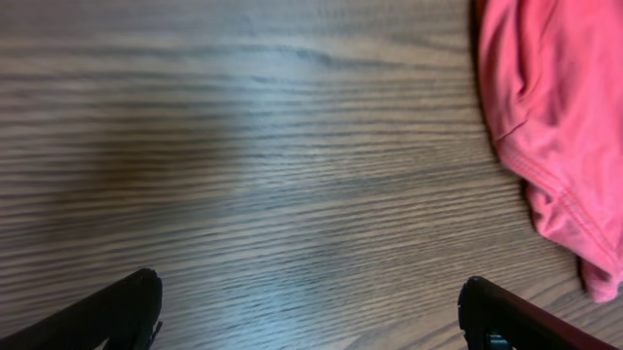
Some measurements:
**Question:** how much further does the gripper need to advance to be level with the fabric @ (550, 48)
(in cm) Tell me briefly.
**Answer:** Still 13.1cm.

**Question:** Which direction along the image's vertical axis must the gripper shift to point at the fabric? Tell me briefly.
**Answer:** In the picture, up.

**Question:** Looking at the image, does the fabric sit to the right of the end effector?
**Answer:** Yes

